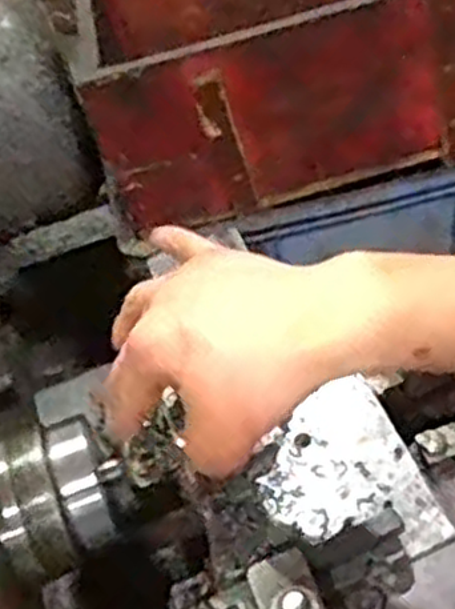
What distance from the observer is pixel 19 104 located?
657 millimetres

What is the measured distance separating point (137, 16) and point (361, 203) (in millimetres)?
297

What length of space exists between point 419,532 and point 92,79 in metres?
0.369

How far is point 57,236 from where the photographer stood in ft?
2.973

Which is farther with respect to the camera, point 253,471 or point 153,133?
point 153,133

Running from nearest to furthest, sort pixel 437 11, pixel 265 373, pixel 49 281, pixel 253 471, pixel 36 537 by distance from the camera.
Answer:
pixel 265 373 → pixel 36 537 → pixel 253 471 → pixel 437 11 → pixel 49 281

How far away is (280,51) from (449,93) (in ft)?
0.458

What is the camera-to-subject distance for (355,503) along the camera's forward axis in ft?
1.507

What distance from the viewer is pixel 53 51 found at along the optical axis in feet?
2.181

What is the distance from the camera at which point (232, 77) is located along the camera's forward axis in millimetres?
612

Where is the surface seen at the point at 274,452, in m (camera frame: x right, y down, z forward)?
(0.026, 0.079, 0.484)

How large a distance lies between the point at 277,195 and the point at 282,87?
0.306ft

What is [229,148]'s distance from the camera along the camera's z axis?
64.7 cm

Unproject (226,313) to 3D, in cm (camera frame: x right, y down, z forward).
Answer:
(0.0, 0.4, 36.6)

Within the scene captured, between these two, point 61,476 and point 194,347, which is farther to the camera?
point 61,476

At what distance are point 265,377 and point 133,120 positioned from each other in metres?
0.328

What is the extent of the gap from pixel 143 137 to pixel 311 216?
15.5 centimetres

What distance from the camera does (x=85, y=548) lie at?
0.439 metres

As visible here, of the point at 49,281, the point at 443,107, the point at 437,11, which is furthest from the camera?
the point at 49,281

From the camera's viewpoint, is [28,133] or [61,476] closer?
[61,476]

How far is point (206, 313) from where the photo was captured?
0.368 meters

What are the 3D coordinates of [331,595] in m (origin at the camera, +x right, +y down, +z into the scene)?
(0.050, 0.137, 0.427)

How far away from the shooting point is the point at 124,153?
65.2cm
